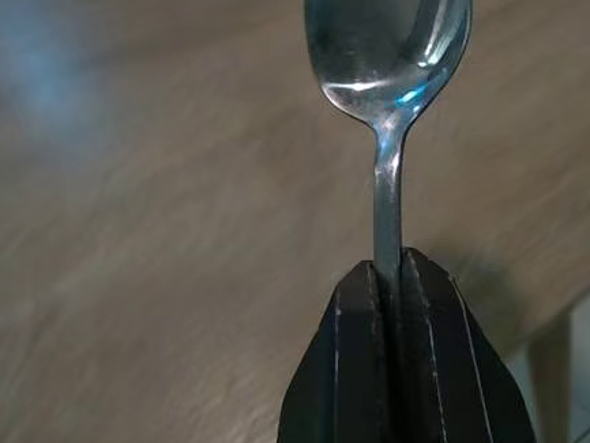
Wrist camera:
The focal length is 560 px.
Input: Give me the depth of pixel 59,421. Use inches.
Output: 7 inches
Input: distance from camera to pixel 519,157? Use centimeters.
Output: 21 centimeters
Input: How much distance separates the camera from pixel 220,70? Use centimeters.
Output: 28 centimeters
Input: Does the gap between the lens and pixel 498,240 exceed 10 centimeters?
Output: Yes
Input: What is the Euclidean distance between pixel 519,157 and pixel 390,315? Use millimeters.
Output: 148 millimeters
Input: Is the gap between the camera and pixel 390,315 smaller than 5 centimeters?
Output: No
